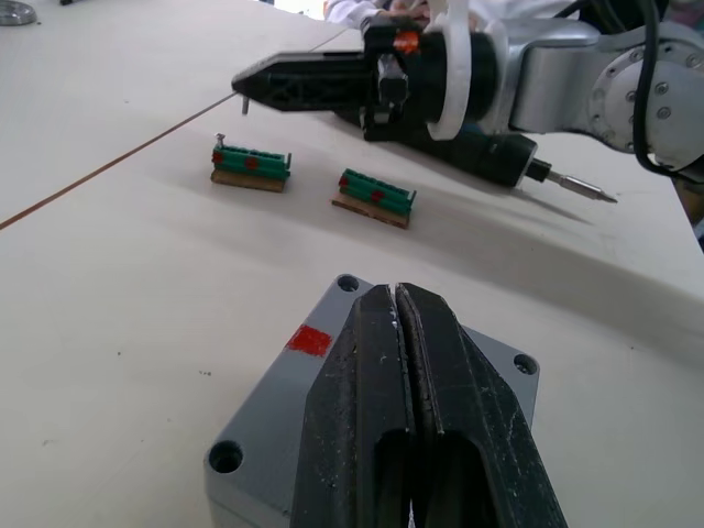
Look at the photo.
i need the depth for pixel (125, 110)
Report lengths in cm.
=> About 30.1 cm.
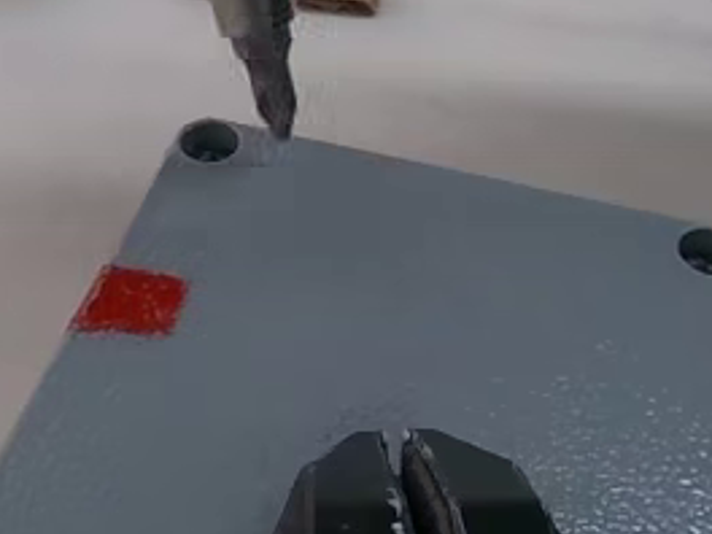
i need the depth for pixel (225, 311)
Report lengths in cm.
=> About 11.7 cm.
